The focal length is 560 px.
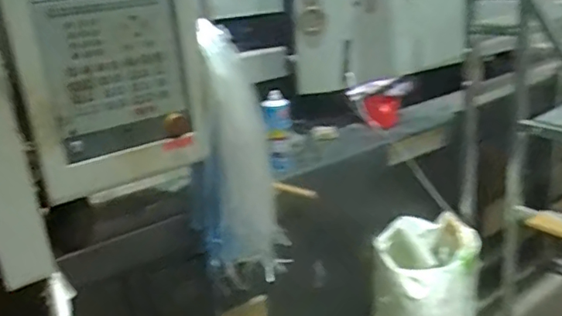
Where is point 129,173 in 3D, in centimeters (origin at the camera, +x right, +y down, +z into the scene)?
(-29.0, 2.9, 107.6)

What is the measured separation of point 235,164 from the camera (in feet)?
3.781

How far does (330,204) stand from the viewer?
155.5cm

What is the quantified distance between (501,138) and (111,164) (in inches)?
46.14

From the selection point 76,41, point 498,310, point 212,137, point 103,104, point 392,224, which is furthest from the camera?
point 498,310

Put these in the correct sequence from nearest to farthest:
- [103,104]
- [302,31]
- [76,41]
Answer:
[76,41]
[103,104]
[302,31]

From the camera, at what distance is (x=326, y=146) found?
1558 millimetres

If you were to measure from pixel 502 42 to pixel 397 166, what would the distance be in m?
0.486

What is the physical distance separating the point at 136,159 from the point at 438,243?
1.053 m

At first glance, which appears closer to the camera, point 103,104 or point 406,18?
point 103,104

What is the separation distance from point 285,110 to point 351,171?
28.9 centimetres

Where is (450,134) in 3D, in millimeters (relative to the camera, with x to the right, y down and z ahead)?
(506, -70, 1670)

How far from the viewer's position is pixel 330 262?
164.8cm

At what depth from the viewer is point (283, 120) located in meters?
1.387

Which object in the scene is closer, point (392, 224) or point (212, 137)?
point (212, 137)

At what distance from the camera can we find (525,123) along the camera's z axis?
1.517 m

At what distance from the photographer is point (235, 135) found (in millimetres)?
1119

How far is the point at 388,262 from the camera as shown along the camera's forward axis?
150.6 centimetres

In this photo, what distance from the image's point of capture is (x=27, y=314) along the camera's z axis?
127.7cm

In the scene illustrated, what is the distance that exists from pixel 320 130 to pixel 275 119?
0.267m

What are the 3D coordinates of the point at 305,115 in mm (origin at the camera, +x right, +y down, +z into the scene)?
(71, -126, 1644)

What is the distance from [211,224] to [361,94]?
90.7 cm

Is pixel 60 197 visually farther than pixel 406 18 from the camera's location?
No
